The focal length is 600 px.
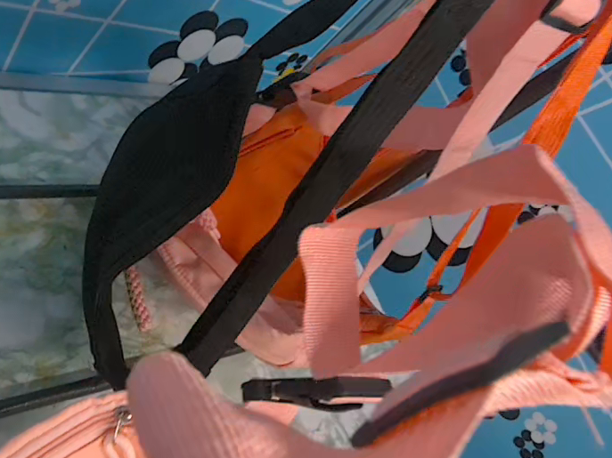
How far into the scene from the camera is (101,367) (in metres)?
0.510

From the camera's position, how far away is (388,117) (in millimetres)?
370

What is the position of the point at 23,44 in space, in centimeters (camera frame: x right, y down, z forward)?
(-31.8, -19.7, 61.5)

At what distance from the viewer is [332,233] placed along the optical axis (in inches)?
11.76

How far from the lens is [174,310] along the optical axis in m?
0.636

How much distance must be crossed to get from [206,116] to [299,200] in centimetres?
13.3

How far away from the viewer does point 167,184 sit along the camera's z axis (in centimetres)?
47.7

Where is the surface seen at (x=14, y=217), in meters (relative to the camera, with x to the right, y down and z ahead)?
(-0.285, -0.011, 0.539)

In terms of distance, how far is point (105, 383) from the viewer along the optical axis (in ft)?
1.710

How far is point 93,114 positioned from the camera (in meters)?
0.680

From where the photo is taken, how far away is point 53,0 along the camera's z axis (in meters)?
0.588

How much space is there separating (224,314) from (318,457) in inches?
12.27

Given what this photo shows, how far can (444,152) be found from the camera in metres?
0.476

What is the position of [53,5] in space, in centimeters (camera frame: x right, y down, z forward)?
(-27.1, -22.7, 59.1)

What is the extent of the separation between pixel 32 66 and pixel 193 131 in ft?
1.019
